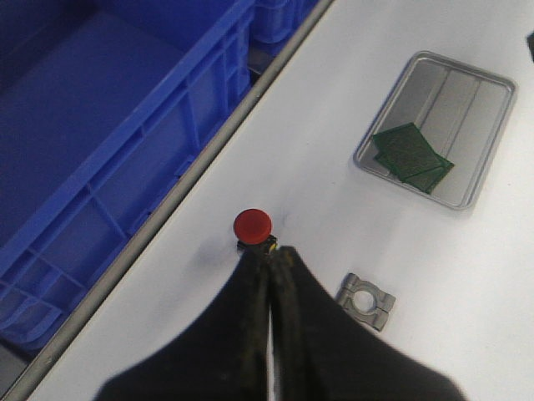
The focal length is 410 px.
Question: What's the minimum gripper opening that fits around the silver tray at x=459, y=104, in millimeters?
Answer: 149

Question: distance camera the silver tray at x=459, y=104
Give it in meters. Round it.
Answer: 0.57

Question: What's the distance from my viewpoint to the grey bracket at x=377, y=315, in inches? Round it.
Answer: 16

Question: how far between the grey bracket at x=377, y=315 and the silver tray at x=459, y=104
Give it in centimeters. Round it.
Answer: 32

